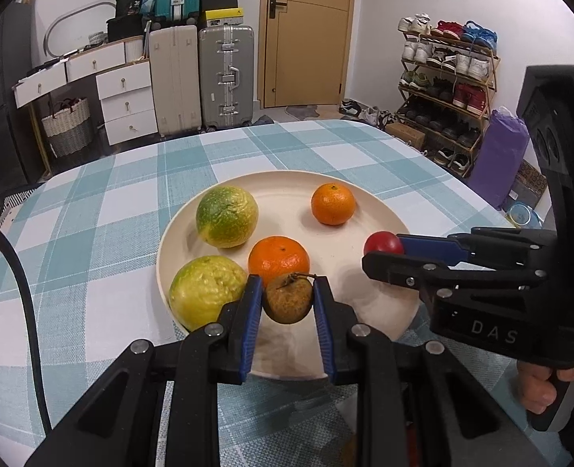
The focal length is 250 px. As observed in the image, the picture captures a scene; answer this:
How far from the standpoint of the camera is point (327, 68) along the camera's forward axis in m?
2.27

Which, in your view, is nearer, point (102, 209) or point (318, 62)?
point (102, 209)

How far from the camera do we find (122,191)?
315mm

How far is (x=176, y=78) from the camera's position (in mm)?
1394

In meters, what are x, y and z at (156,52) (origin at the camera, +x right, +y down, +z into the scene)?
(-0.913, -1.237, 1.184)

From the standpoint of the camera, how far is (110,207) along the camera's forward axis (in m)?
0.29

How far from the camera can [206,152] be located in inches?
16.19

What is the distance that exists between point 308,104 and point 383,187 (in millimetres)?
2555

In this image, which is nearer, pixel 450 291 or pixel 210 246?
pixel 450 291

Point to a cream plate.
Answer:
(294, 201)

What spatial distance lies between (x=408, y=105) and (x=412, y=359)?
2279 millimetres

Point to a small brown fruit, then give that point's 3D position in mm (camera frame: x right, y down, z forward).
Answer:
[288, 299], at (1, 31, 114)

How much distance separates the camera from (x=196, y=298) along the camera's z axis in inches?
5.21

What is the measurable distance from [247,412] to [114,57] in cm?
201.1

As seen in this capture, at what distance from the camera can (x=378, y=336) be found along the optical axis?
0.07m

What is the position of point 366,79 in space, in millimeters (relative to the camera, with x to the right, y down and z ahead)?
(894, -1710, 2272)

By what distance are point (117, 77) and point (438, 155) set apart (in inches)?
98.23

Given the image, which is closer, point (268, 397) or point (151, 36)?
point (268, 397)

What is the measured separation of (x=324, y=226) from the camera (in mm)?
276
